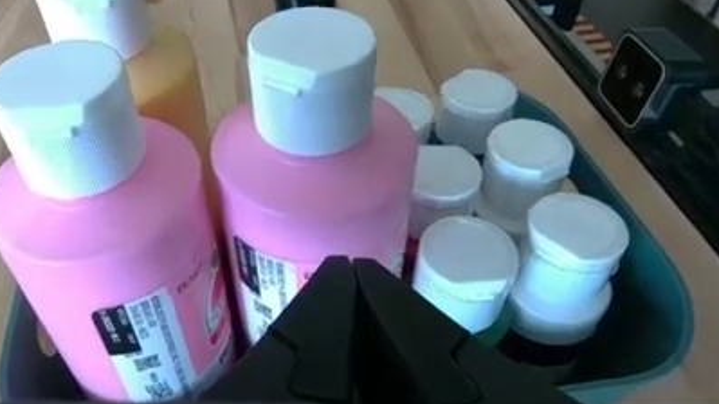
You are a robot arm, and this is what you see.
Q1. How much farther away does the point at (x=604, y=125) sit than the point at (x=545, y=280)? Use mm. A rough figure will do. Digits only.
A1. 197

Q2. How much farther away does the point at (x=664, y=112) sit than the point at (x=662, y=350)? Use mm. A rough figure will do. Digits only.
A2. 163

Q3. How much farther away does the point at (x=696, y=69) sit than the point at (x=168, y=394)? Use mm. A rough figure will do. Digits only.
A3. 188

Q4. the camera and the point at (x=89, y=195) less than 210 mm apart? True or false?
A4. true

Q5. Distance between the point at (x=89, y=195) and the point at (x=545, y=280) please
Use mm. A rough figure will do. Digits only.
A5. 127

Q6. Taking depth into account, what's the distance between the point at (x=168, y=394) and the point at (x=696, y=69)? Use mm. A rough figure will do. Digits only.
A6. 319

